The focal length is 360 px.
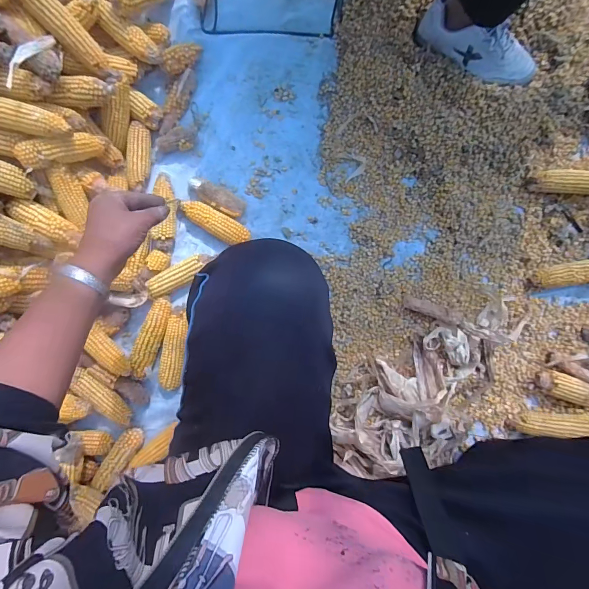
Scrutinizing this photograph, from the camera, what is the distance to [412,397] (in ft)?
2.549

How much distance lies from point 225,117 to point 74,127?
0.292m

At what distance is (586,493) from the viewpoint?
15.69 inches

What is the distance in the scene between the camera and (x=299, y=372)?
0.357 meters

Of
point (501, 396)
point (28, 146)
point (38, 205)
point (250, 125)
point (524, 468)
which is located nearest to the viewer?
point (524, 468)

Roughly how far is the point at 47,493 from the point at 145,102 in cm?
70.7

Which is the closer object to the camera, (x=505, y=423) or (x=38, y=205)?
(x=38, y=205)

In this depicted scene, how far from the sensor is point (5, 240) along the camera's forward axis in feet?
1.897

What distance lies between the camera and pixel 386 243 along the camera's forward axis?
0.792 m

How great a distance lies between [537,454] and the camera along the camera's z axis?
1.480 feet

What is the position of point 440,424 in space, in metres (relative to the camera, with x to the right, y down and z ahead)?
(0.299, 0.267, 0.759)

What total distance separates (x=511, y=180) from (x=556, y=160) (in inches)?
4.04

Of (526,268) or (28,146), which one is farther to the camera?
(526,268)

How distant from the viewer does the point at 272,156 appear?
754 millimetres

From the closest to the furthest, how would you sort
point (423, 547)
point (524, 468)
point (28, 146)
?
point (423, 547) < point (524, 468) < point (28, 146)

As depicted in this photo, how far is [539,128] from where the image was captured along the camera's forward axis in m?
0.768

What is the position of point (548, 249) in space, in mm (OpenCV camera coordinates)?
(555, -101, 813)

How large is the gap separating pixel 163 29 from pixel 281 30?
245 mm

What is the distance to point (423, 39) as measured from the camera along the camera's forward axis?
74.8 cm

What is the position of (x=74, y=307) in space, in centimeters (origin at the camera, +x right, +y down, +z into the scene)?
(-21.2, 1.2, 33.0)

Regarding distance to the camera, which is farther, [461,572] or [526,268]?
[526,268]

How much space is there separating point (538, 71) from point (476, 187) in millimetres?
255

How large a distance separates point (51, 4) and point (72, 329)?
623 mm
